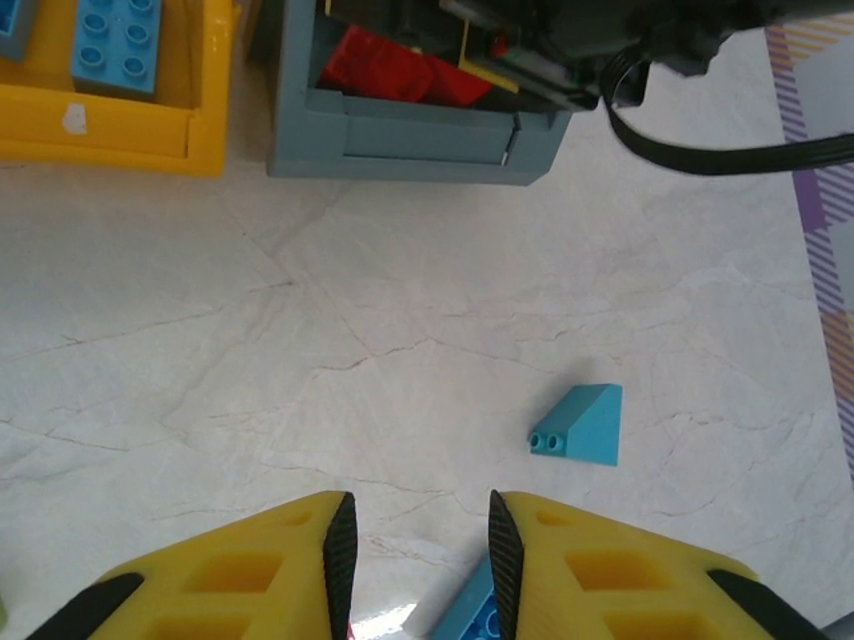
[request] As a diptych made by cutting this image in two, which panel omits the part of the orange bin @ (107, 140), right or left?
[reply] Right
[request] To keep clear of the cyan slope brick @ (582, 427), should the operator jog the gripper to the right or left, as seen in the camera image?
[reply] Left
